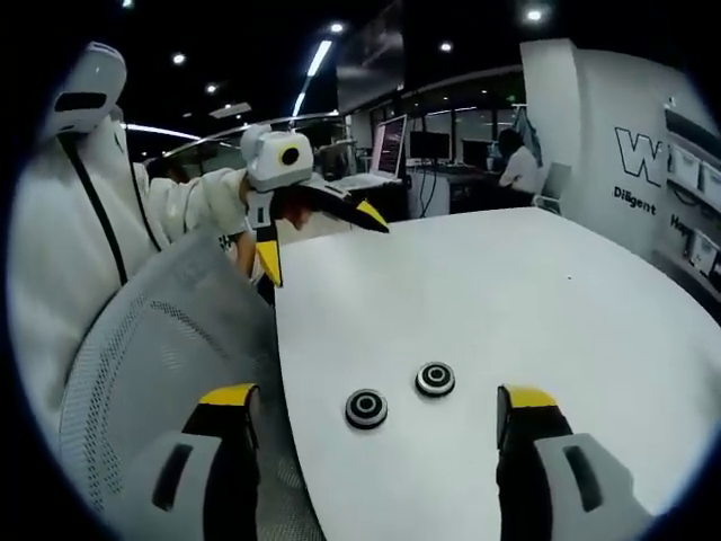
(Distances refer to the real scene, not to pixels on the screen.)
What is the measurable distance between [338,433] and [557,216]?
1171 millimetres

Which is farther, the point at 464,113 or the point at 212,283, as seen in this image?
the point at 464,113

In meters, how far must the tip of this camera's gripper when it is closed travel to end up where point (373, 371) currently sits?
0.158

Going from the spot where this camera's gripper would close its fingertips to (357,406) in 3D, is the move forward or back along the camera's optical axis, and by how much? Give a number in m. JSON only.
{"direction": "forward", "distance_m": 0.090}

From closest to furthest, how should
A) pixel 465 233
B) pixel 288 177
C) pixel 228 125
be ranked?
pixel 288 177 → pixel 465 233 → pixel 228 125

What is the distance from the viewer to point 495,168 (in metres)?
2.065

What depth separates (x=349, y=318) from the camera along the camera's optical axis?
0.362 m

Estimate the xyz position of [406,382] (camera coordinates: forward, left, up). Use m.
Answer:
(0.257, -0.042, -0.122)

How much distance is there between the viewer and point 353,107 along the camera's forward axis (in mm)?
770

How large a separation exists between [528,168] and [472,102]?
6.864 feet

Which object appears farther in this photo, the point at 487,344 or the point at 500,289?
the point at 500,289

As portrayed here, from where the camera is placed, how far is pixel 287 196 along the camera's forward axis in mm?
282

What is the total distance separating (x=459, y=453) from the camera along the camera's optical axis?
0.173 meters

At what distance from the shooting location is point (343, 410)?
0.229 metres

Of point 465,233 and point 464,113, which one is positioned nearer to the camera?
point 465,233

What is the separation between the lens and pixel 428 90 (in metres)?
3.218

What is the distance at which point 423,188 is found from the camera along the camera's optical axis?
2087 mm

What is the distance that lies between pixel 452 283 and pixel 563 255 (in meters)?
0.403

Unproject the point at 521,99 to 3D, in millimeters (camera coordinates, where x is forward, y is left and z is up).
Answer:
(2041, -2023, 2375)

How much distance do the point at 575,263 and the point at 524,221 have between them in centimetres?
32.6

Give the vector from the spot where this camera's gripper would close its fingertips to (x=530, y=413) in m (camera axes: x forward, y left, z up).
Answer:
(-0.059, -0.059, 0.009)

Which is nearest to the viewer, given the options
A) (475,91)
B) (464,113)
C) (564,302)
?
(564,302)

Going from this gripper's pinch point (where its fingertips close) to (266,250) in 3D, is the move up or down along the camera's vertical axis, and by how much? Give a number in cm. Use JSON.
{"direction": "up", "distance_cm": 8.8}

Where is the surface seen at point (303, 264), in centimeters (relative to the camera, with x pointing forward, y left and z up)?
(52.9, 15.0, 3.0)

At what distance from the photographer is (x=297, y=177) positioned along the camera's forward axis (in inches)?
10.45

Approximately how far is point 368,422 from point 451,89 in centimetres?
439.2

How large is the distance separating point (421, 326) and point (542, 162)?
7.992 ft
